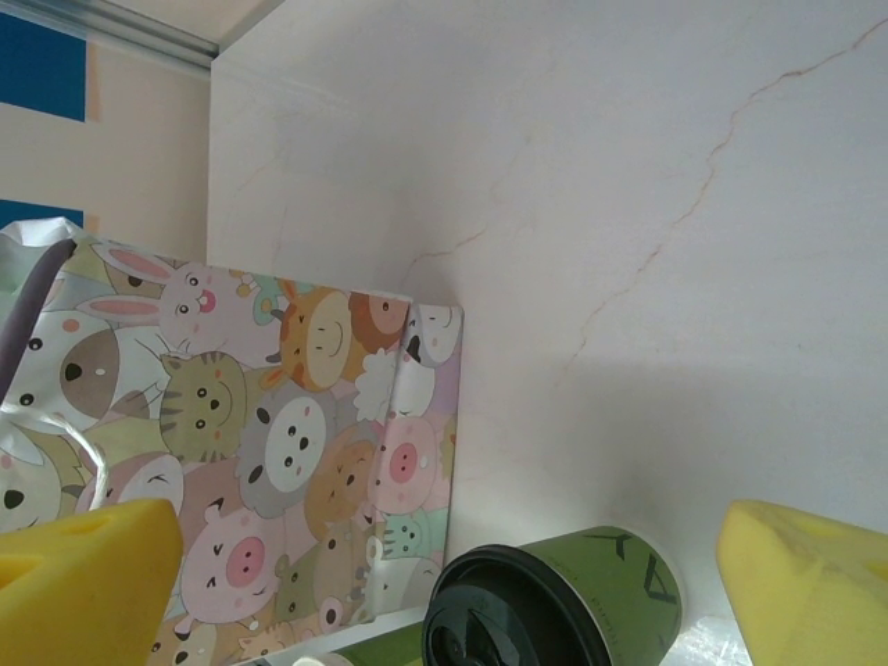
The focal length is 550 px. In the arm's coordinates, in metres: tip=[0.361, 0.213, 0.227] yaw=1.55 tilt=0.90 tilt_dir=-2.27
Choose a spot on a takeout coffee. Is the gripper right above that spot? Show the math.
Takeout coffee: at (555, 611)
Where the gripper would land: (777, 425)
Gap right in the picture ≈ -0.048 m
Gap up in the picture ≈ -0.063 m
Picture right, in the arm's axes = (cos(yaw), sin(yaw)) = (cos(1.55), sin(1.55)) = (0.021, 1.000)
Picture up, in the arm's axes = (-sin(yaw), cos(yaw)) = (-1.000, 0.021)
Move = gap right × picture right + gap up × picture up = -0.048 × (0.021, 1.000) + (-0.063) × (-1.000, 0.021) = (0.062, -0.049) m
New position = tip + move = (0.361, 0.213) + (0.062, -0.049) = (0.423, 0.164) m
Length of the move = √(0.062² + (-0.049)²) = 0.079 m
Lined up (within 0.02 m)? 0.079 ≥ 0.02, so no
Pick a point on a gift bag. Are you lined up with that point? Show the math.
Gift bag: at (278, 458)
Where the gripper would land: (777, 425)
Gap right in the picture ≈ -0.195 m
Gap up in the picture ≈ -0.023 m
Picture right, in the arm's axes = (cos(yaw), sin(yaw)) = (cos(1.55), sin(1.55)) = (0.021, 1.000)
Picture up, in the arm's axes = (-sin(yaw), cos(yaw)) = (-1.000, 0.021)
Move = gap right × picture right + gap up × picture up = -0.195 × (0.021, 1.000) + (-0.023) × (-1.000, 0.021) = (0.019, -0.195) m
New position = tip + move = (0.361, 0.213) + (0.019, -0.195) = (0.380, 0.018) m
Length of the move = √(0.019² + (-0.195)²) = 0.196 m
Lined up (within 0.02 m)? 0.196 ≥ 0.02, so no
